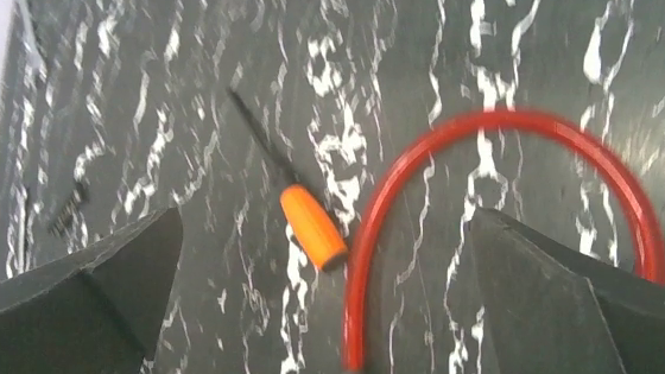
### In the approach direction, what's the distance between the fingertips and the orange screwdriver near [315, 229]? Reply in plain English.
Projected onto the approach axis, the distance from the fingertips to the orange screwdriver near [315, 229] comes to 9.8 centimeters.

